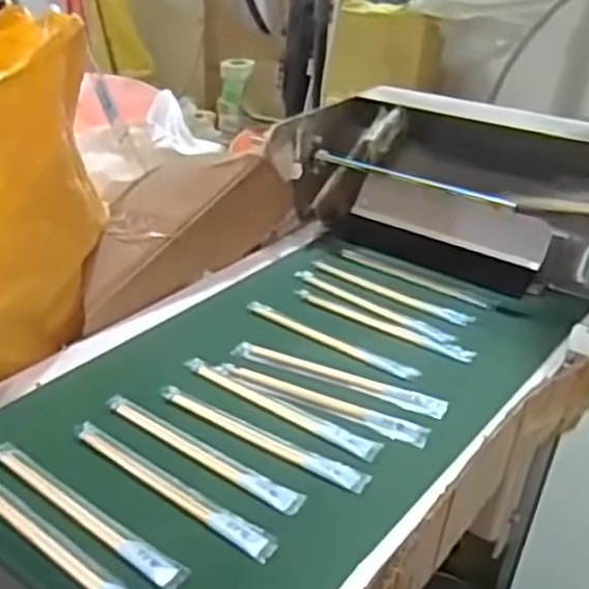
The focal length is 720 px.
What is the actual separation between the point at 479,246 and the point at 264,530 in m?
0.53

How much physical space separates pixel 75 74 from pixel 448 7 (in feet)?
6.10

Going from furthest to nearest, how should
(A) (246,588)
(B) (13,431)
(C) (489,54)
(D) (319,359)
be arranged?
(C) (489,54), (D) (319,359), (B) (13,431), (A) (246,588)

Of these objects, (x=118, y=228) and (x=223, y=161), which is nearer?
(x=118, y=228)

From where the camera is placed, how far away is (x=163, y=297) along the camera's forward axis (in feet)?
2.90

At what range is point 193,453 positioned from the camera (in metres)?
0.63

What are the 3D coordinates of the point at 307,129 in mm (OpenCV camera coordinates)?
(15, -225, 1031)

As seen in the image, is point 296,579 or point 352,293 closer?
point 296,579

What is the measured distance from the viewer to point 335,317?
0.87 metres

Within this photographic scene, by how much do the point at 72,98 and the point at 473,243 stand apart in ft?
1.72

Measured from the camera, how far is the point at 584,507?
3.030ft

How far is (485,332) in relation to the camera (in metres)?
0.84

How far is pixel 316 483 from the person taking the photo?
61.0 cm

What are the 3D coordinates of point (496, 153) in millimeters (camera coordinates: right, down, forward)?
(289, -200, 1105)

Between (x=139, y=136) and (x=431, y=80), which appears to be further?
(x=431, y=80)

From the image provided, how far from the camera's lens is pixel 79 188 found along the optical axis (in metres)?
0.73

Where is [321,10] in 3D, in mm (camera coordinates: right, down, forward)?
(36, -409, 1109)

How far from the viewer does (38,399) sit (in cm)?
69.0

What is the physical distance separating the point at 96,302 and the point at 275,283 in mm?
238

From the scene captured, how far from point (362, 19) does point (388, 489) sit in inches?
87.37

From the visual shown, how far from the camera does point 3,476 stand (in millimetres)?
585

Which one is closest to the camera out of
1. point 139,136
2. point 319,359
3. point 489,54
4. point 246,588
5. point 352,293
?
point 246,588

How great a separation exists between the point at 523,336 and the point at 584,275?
0.14m
